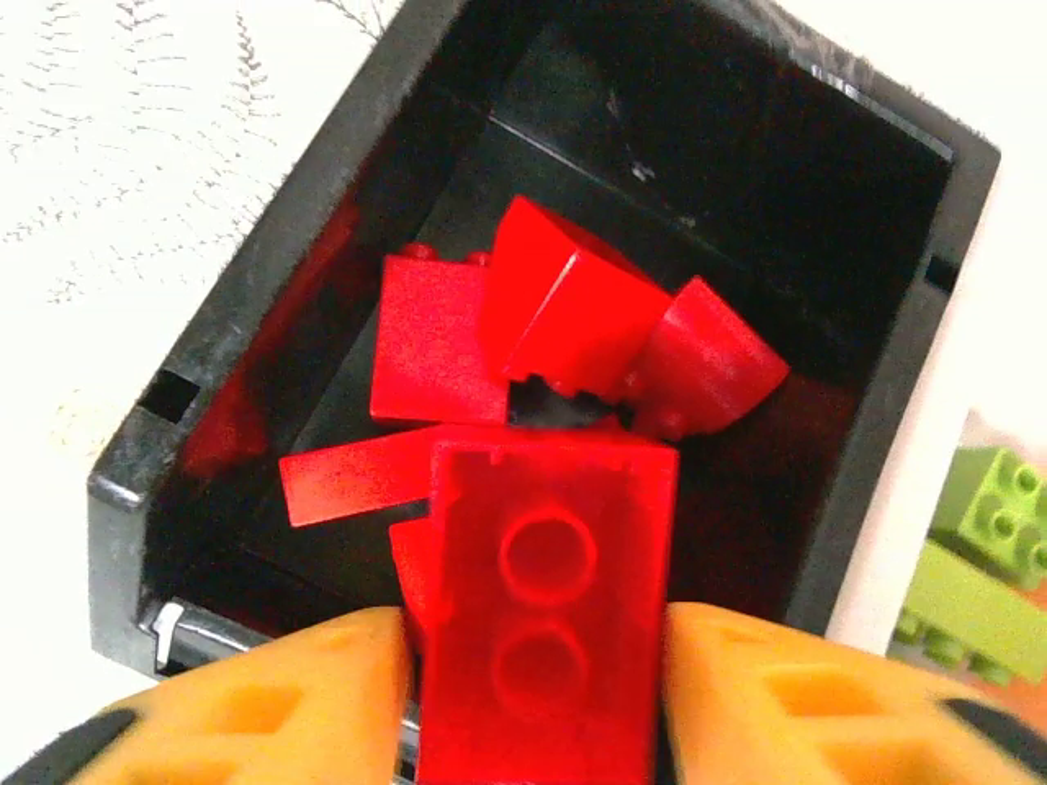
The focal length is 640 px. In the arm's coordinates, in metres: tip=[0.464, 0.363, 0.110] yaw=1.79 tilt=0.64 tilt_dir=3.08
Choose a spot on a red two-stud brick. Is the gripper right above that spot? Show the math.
Red two-stud brick: pixel (548, 525)
Going straight down, the gripper lands at: (536, 635)
Gap right in the picture ≈ -0.003 m
Gap up in the picture ≈ 0.016 m
Picture right, in the arm's axes = (cos(yaw), sin(yaw)) = (cos(1.79), sin(1.79)) = (-0.217, 0.976)
Picture up, in the arm's axes = (-sin(yaw), cos(yaw)) = (-0.976, -0.217)
Move = gap right × picture right + gap up × picture up = -0.003 × (-0.217, 0.976) + 0.016 × (-0.976, -0.217) = (-0.015, -0.006) m
Goal = tip + move = (0.464, 0.363) + (-0.015, -0.006) = (0.449, 0.357) m
Distance to move = √((-0.015)² + (-0.006)²) = 0.016 m
Lined up (within 0.02 m)? 0.016 < 0.02, so yes
